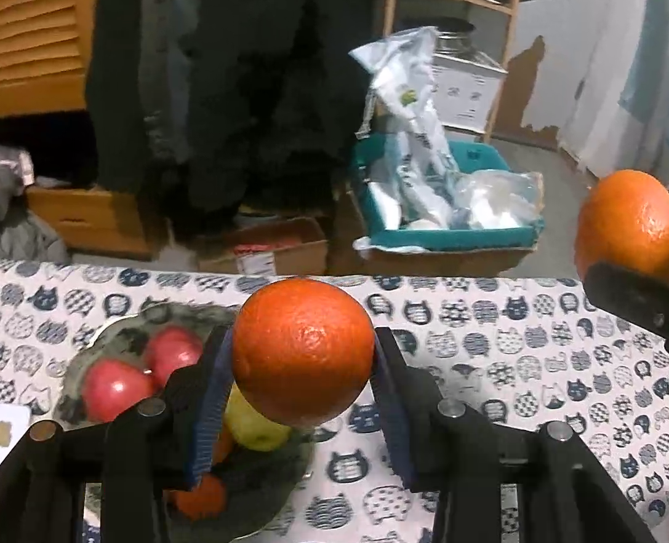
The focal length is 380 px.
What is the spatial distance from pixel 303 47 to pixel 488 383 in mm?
543

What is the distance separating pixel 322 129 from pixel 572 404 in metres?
0.575

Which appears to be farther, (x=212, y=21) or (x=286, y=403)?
(x=212, y=21)

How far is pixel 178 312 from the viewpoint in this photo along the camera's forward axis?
0.389 metres

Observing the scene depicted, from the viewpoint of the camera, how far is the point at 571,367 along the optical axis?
0.434 m

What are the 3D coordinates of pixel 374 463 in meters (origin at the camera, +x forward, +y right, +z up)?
(0.311, 0.039, -0.174)

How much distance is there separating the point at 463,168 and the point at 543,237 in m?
0.654

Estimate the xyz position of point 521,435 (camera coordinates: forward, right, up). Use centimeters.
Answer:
(7.2, 4.2, -3.7)

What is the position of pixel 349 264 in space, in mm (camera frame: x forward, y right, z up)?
(708, 28, 14)

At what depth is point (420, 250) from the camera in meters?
0.599

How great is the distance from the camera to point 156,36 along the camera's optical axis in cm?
41.8

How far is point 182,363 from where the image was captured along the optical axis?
1.017 ft

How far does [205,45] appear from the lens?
0.420 metres

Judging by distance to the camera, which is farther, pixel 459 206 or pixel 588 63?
pixel 588 63

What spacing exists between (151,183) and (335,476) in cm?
55.9

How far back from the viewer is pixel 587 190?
60.95 inches

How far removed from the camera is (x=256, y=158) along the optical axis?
0.664 metres

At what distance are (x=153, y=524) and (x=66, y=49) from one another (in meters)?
0.746

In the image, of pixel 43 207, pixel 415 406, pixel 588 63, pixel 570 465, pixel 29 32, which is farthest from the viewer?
pixel 588 63

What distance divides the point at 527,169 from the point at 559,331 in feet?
4.462

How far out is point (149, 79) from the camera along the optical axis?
0.463 meters

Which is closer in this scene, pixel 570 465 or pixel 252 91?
pixel 570 465

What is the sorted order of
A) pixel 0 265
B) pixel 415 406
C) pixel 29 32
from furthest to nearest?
pixel 29 32
pixel 0 265
pixel 415 406
